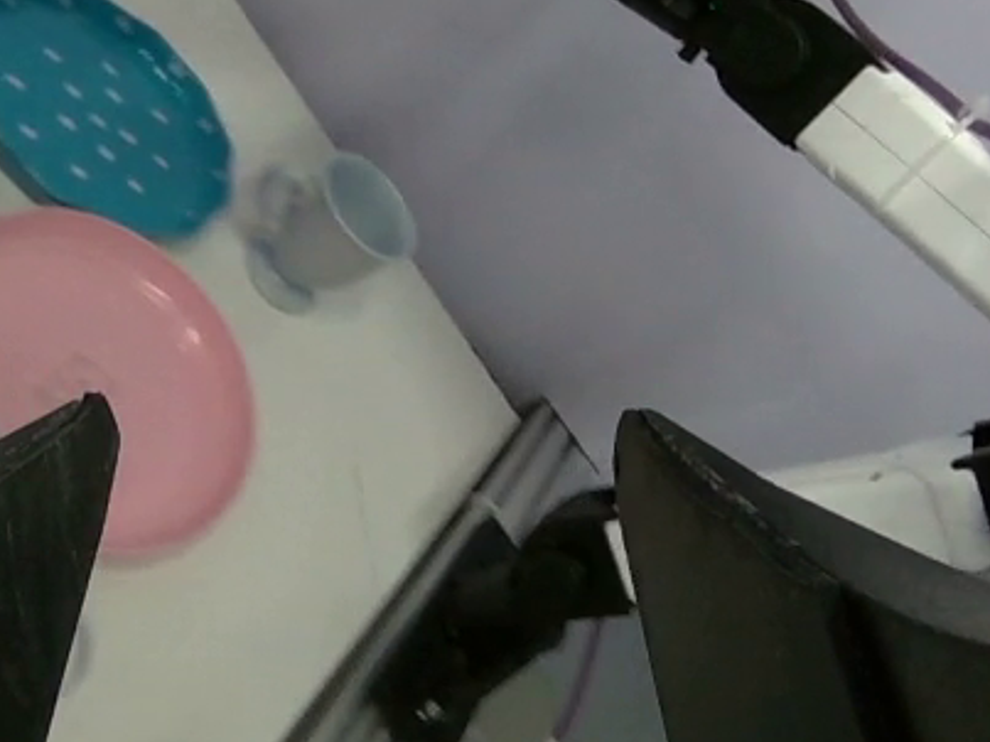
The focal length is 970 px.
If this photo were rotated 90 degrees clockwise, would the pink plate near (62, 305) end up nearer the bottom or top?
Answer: top
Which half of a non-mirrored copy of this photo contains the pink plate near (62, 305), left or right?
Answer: left
